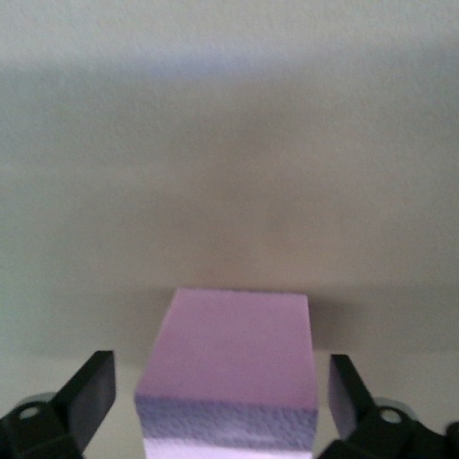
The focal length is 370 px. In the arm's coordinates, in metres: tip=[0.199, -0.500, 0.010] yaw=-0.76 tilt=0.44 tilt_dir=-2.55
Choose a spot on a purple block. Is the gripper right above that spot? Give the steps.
Purple block: pixel (227, 389)
Spot straight below the gripper: (228, 340)
Error right in the image: about 0.008 m
Error up in the image: about 0.032 m (measured in the arm's xy plane; from this camera angle, the point appears below the landing spot)
Image right, in the arm's axes = (cos(yaw), sin(yaw)) = (cos(-0.76), sin(-0.76)) = (0.725, -0.689)
Image up, in the arm's axes = (-sin(yaw), cos(yaw)) = (0.689, 0.725)
Move = error right * image right + error up * image up = 0.008 * (0.725, -0.689) + 0.032 * (0.689, 0.725) = (0.028, 0.018) m
New position = tip + move = (0.199, -0.500) + (0.028, 0.018) = (0.227, -0.482) m
Distance to move = sqrt(0.028^2 + 0.018^2) = 0.033 m
Lined up (within 0.02 m)? 0.033 >= 0.02, so no
